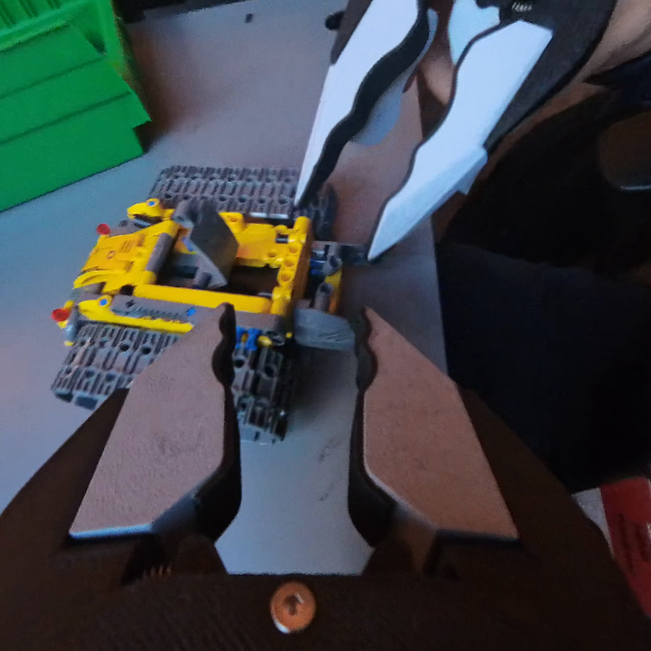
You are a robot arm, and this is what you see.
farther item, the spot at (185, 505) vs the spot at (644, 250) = The spot at (644, 250).
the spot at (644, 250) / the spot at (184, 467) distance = 951 millimetres.
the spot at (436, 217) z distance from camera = 1115 millimetres.
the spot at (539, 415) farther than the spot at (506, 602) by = 220 millimetres.
